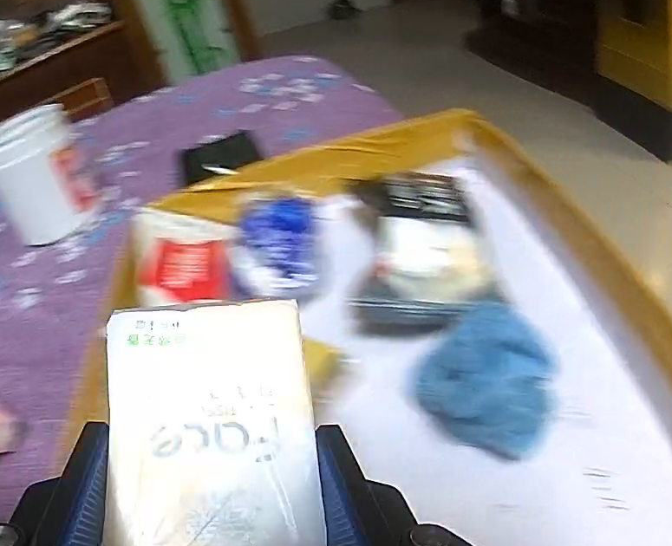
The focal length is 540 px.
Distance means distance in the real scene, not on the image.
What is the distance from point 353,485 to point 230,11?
138.0 cm

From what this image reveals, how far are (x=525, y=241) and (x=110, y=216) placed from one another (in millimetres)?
341

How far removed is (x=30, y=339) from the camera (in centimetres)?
31.0

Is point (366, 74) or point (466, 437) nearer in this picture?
point (466, 437)

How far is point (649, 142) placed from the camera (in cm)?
179.9

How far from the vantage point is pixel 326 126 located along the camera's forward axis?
48.4 centimetres

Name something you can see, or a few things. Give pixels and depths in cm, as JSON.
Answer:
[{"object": "blue wrapper", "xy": [277, 231], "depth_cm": 28.9}, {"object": "white tissue pack", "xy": [211, 439], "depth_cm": 10.4}, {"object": "blue cloth", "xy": [488, 380], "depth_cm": 18.0}]

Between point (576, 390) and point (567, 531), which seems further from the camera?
point (576, 390)

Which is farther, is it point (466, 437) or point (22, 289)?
point (22, 289)

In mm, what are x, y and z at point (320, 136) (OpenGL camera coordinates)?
(-11, 122, -470)

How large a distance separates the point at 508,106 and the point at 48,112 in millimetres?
2274

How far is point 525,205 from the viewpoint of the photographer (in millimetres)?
289

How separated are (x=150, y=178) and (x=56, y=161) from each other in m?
0.105

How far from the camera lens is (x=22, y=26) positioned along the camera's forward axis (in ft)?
3.540

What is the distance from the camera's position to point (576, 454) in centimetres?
18.0

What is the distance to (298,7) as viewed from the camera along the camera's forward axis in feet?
13.983

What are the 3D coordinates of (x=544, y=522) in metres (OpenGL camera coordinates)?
(0.077, -0.083, -0.163)

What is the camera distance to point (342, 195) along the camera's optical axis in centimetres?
34.8
